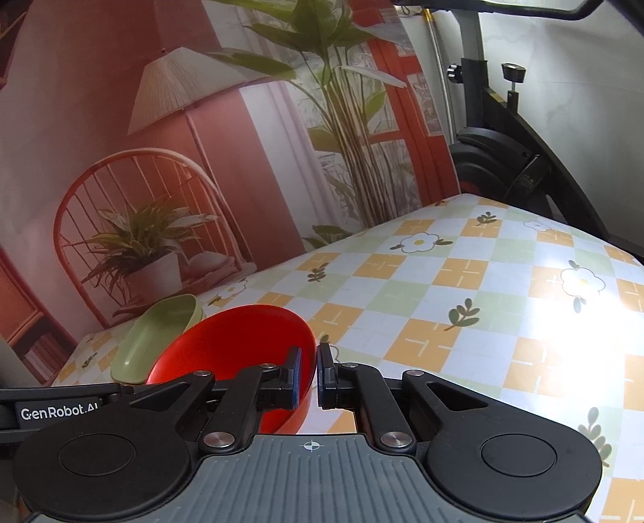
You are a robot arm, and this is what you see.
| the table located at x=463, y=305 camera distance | 27 cm |
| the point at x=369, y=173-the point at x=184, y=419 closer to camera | the point at x=184, y=419 |
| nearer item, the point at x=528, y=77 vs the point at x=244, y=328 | the point at x=244, y=328 |
